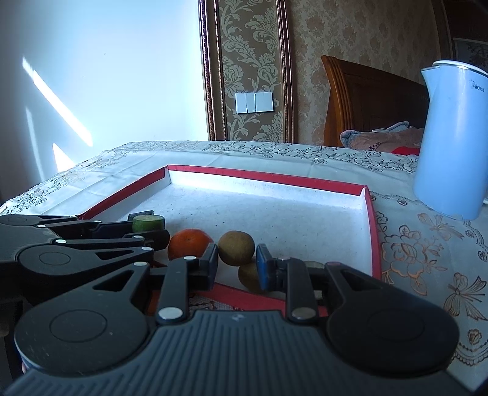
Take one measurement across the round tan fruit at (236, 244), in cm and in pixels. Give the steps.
Actual span ≈ 2.3 cm
Endpoints: (236, 230), (236, 266)
Span in the image = 266 - 230 = 36 px
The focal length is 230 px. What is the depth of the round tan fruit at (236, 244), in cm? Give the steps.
Depth = focal length · actual span / span in the image = 230 · 2.3 / 36 = 14.7 cm
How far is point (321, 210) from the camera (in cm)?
27.3
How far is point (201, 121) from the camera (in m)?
0.931
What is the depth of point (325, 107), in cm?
112.2
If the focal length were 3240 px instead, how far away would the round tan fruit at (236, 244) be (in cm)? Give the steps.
Depth = focal length · actual span / span in the image = 3240 · 2.3 / 36 = 207.0 cm
